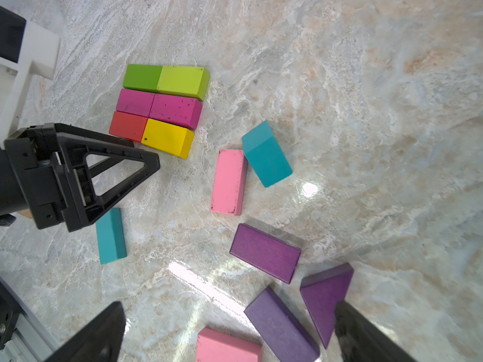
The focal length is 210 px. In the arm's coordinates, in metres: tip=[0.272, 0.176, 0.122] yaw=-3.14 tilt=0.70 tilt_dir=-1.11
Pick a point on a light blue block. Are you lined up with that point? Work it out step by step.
Light blue block: at (264, 154)
Spot straight below the gripper: (274, 271)
Gap right in the picture ≈ -0.005 m
Gap up in the picture ≈ 0.095 m
Picture right, in the arm's axes = (cos(yaw), sin(yaw)) = (cos(-3.14), sin(-3.14)) = (-1.000, -0.002)
Picture up, in the arm's axes = (-sin(yaw), cos(yaw)) = (0.002, -1.000)
Move = gap right * picture right + gap up * picture up = -0.005 * (-1.000, -0.002) + 0.095 * (0.002, -1.000) = (0.005, -0.095) m
Target = tip + move = (0.272, 0.176) + (0.005, -0.095) = (0.277, 0.081) m
Distance to move = sqrt(0.005^2 + (-0.095)^2) = 0.095 m
Lined up (within 0.02 m)? 0.095 >= 0.02, so no
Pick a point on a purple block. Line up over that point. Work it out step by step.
Purple block: at (259, 249)
Spot straight below the gripper: (274, 271)
Gap right in the picture ≈ -0.012 m
Gap up in the picture ≈ 0.016 m
Picture right, in the arm's axes = (cos(yaw), sin(yaw)) = (cos(-3.14), sin(-3.14)) = (-1.000, -0.002)
Picture up, in the arm's axes = (-sin(yaw), cos(yaw)) = (0.002, -1.000)
Move = gap right * picture right + gap up * picture up = -0.012 * (-1.000, -0.002) + 0.016 * (0.002, -1.000) = (0.012, -0.016) m
Target = tip + move = (0.272, 0.176) + (0.012, -0.016) = (0.284, 0.160) m
Distance to move = sqrt(0.012^2 + (-0.016)^2) = 0.02000 m
Lined up before the move (within 0.02 m)? 0.02000 >= 0.02, so no
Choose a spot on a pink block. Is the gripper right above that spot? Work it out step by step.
Pink block: at (232, 163)
Spot straight below the gripper: (274, 271)
Gap right in the picture ≈ -0.039 m
Gap up in the picture ≈ 0.092 m
Picture right, in the arm's axes = (cos(yaw), sin(yaw)) = (cos(-3.14), sin(-3.14)) = (-1.000, -0.002)
Picture up, in the arm's axes = (-sin(yaw), cos(yaw)) = (0.002, -1.000)
Move = gap right * picture right + gap up * picture up = -0.039 * (-1.000, -0.002) + 0.092 * (0.002, -1.000) = (0.039, -0.092) m
Target = tip + move = (0.272, 0.176) + (0.039, -0.092) = (0.311, 0.084) m
Distance to move = sqrt(0.039^2 + (-0.092)^2) = 0.100 m
Lined up (within 0.02 m)? 0.100 >= 0.02, so no
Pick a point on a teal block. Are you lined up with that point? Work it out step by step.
Teal block: at (109, 227)
Spot straight below the gripper: (274, 271)
Gap right in the picture ≈ -0.199 m
Gap up in the picture ≈ 0.033 m
Picture right, in the arm's axes = (cos(yaw), sin(yaw)) = (cos(-3.14), sin(-3.14)) = (-1.000, -0.002)
Picture up, in the arm's axes = (-sin(yaw), cos(yaw)) = (0.002, -1.000)
Move = gap right * picture right + gap up * picture up = -0.199 * (-1.000, -0.002) + 0.033 * (0.002, -1.000) = (0.199, -0.033) m
Target = tip + move = (0.272, 0.176) + (0.199, -0.033) = (0.471, 0.143) m
Distance to move = sqrt(0.199^2 + (-0.033)^2) = 0.202 m
Lined up (within 0.02 m)? 0.202 >= 0.02, so no
